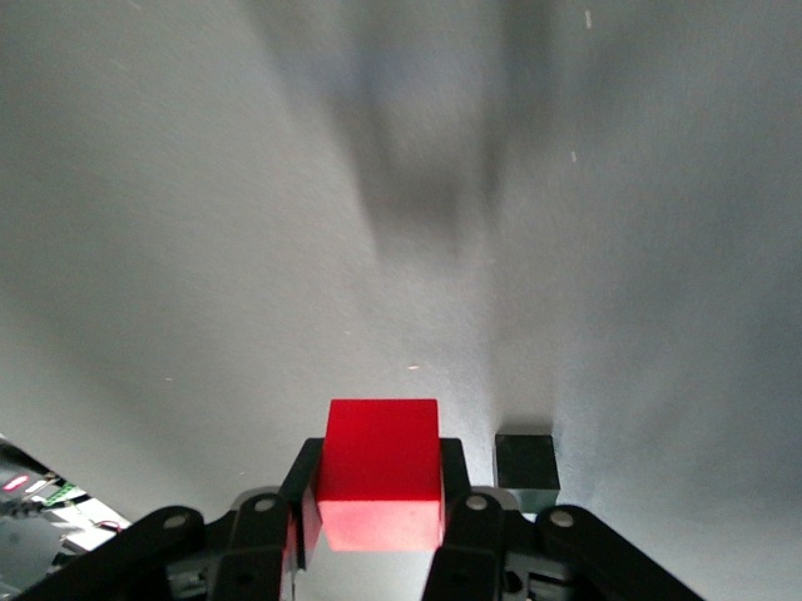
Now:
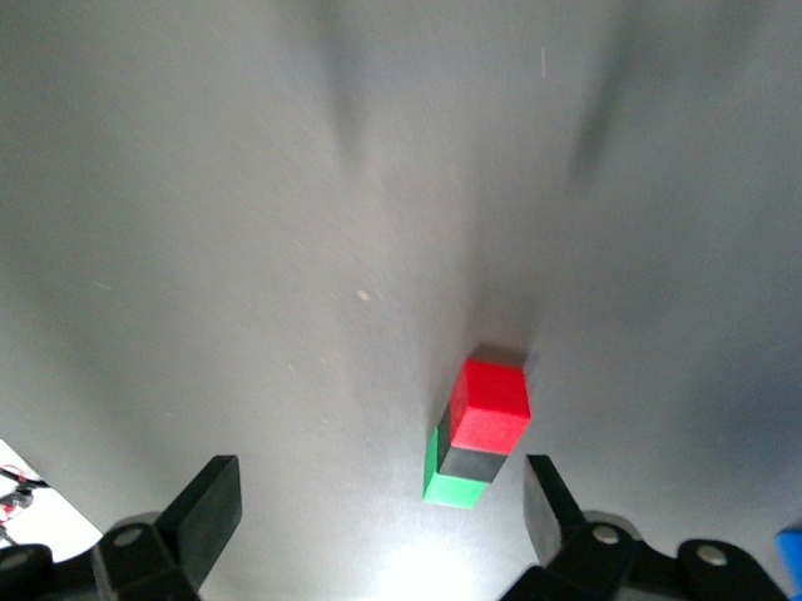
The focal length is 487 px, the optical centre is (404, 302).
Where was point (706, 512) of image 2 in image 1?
[783, 522]
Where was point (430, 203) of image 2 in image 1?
[467, 288]
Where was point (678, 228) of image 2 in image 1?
[731, 285]
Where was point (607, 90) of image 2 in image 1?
[643, 174]
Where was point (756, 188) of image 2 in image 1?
out of view
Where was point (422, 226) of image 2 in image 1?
[462, 307]
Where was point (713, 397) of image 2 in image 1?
[782, 425]
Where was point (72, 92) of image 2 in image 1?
[112, 232]
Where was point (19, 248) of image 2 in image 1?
[85, 358]
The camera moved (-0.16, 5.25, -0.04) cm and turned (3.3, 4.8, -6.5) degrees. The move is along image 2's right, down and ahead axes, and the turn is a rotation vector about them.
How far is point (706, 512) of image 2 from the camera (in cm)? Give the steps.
Match in image 1: (783, 522)
Lens distortion: small
With the camera's turn undone = (783, 522) rotated by (-3.3, -4.8, 6.5) degrees = (704, 581)
Shift in y = 581 - 512 = 69 px
Pixels from centre = 581 - 302 = 279 px
Depth = (focal length * move down - pixels from centre * move ahead) / shift = (487 * 5.25 - 279 * (-0.04)) / 69 = (2556.75 - (-11.16)) / 69 = 2567.91 / 69 = 37.2 cm
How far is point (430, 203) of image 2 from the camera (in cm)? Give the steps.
Match in image 1: (467, 288)
Lens distortion: small
With the camera's turn undone = (467, 288) rotated by (-3.3, -4.8, 6.5) degrees = (426, 321)
Shift in y = 321 - 203 = 118 px
Pixels from centre = 321 - 302 = 19 px
Depth = (focal length * move down - pixels from centre * move ahead) / shift = (487 * 5.25 - 19 * (-0.04)) / 118 = (2556.75 - (-0.76)) / 118 = 2557.51 / 118 = 21.7 cm
